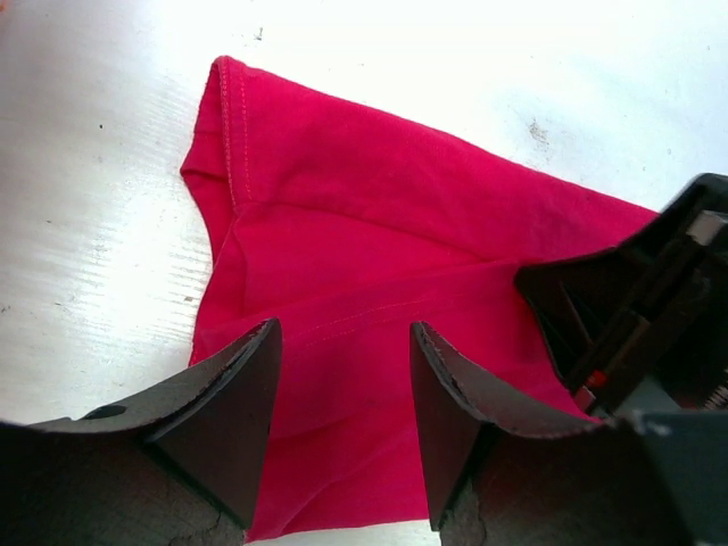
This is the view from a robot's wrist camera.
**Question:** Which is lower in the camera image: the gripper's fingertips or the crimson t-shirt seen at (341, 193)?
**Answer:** the gripper's fingertips

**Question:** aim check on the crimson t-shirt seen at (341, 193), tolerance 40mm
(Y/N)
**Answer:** Y

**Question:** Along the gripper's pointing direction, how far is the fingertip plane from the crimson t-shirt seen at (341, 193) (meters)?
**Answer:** 0.094m

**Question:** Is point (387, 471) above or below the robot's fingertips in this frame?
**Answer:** below

